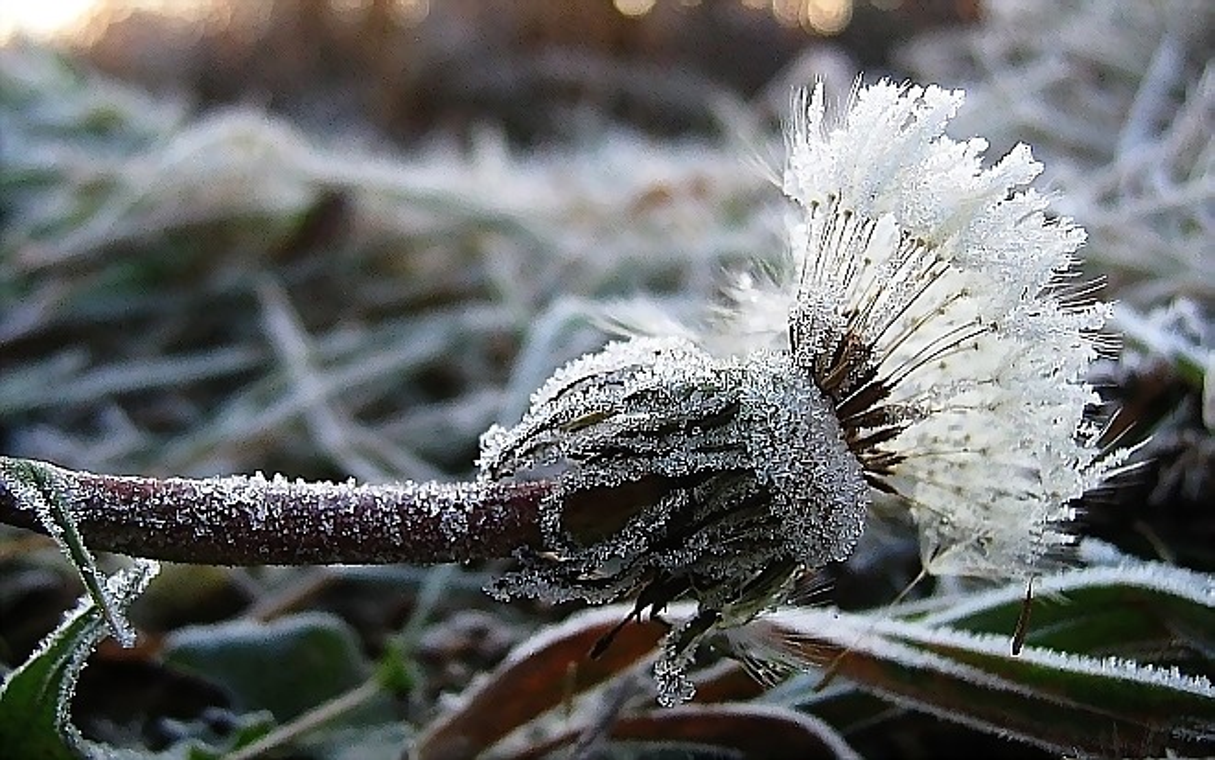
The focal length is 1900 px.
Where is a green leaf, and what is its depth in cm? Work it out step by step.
Pixel: (278, 663)
Endpoints: (164, 644), (387, 700)
Size in the image = sqrt((387 - 164)^2 + (700 - 644)^2) = 230 px
Actual size ≈ 1.7 cm
Depth = focal length * actual size / size in the image = 1900 * 1.7 / 230 = 14.0 cm
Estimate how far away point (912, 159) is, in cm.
10.6
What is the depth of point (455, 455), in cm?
18.5
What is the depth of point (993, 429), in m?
0.111
